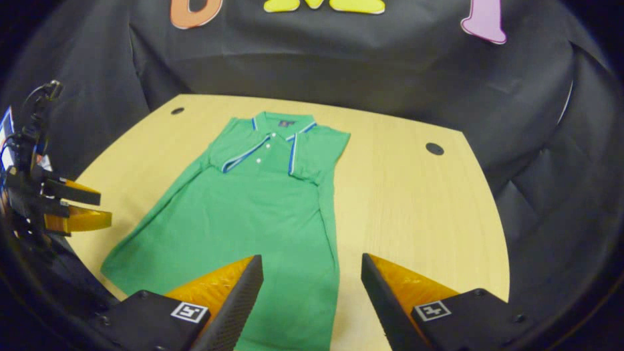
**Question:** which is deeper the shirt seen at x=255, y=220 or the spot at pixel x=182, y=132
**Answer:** The spot at pixel x=182, y=132.

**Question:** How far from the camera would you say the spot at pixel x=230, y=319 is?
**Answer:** Approx. 70 mm.

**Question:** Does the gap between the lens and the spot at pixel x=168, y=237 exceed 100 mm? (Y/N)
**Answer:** Y.

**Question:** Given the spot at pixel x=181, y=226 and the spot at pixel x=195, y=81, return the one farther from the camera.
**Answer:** The spot at pixel x=195, y=81.

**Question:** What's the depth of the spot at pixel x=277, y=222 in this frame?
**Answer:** Approx. 338 mm.

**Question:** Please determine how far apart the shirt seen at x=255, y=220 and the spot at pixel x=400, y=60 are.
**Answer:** Approx. 575 mm.

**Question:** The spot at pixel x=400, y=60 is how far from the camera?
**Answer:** Approx. 477 mm.

